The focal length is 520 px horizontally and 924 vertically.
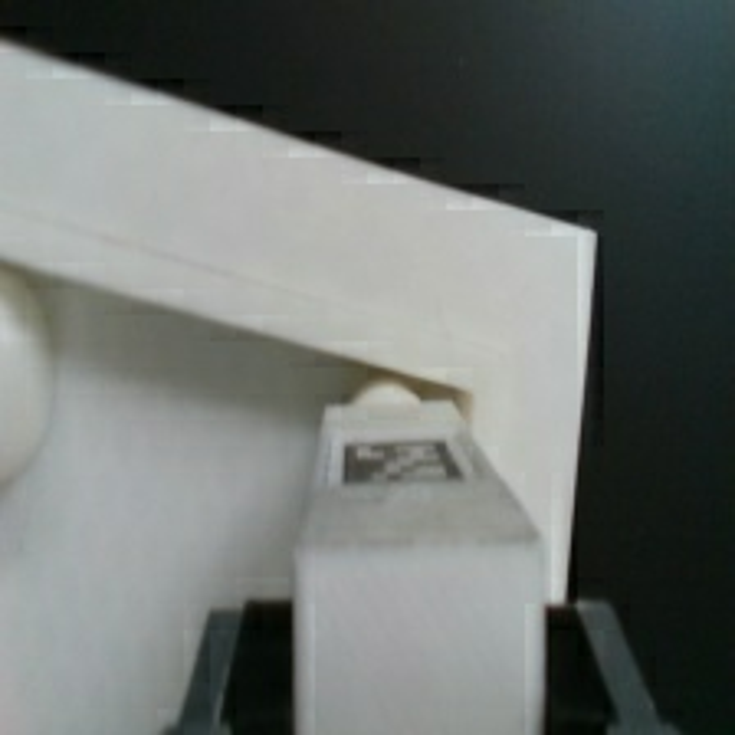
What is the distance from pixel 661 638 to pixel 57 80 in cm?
18.8

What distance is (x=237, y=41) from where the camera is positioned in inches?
5.94

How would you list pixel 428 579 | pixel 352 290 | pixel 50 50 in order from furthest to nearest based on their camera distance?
pixel 50 50 → pixel 352 290 → pixel 428 579

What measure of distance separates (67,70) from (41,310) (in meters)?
0.044

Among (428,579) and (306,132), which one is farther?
(306,132)

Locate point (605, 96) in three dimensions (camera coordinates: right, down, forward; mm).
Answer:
(69, -44, 155)

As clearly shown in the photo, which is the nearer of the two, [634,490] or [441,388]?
[441,388]

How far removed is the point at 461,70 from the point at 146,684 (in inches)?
5.43

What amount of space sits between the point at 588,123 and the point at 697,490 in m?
0.071

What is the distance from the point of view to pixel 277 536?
0.153 m

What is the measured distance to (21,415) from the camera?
5.53 inches

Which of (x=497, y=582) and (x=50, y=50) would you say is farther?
(x=50, y=50)

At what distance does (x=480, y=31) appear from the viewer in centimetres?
15.3

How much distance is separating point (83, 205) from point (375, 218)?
7.0cm

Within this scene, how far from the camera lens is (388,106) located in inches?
6.03

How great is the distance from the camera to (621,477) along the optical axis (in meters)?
0.158

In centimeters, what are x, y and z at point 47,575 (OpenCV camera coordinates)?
(-9.5, 3.5, 15.2)

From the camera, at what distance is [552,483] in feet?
0.423

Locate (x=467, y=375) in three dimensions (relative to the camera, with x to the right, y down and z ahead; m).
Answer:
(0.023, 0.002, 0.127)

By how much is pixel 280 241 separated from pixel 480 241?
0.049m

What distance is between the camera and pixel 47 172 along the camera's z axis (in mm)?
124

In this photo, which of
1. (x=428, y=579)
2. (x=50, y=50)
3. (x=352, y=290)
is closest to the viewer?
(x=428, y=579)

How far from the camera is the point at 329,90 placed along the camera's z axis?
15.2cm
